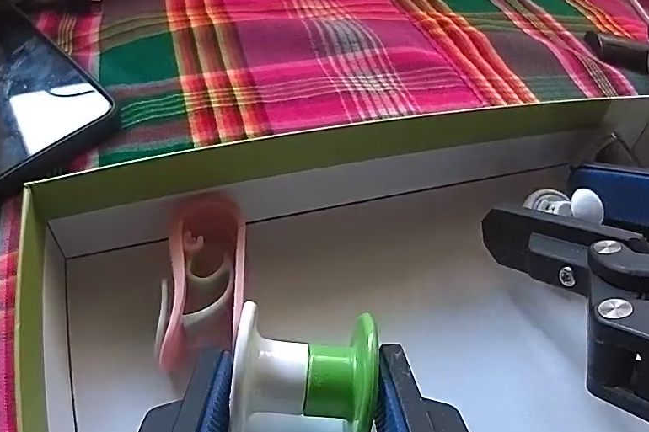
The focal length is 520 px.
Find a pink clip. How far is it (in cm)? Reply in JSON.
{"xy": [209, 228], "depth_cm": 14.4}
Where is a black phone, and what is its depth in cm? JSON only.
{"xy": [3, 106], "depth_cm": 18.7}
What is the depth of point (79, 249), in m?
0.150
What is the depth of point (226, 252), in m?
0.141
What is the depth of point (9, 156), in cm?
17.0
